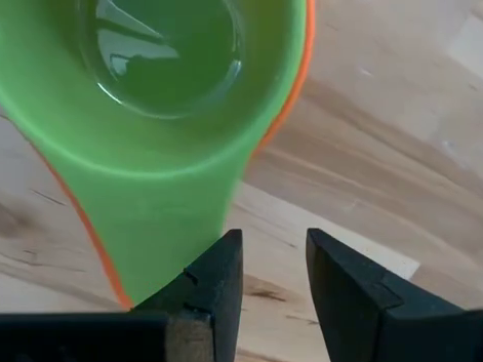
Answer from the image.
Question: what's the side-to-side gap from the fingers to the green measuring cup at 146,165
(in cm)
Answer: 4.0 left

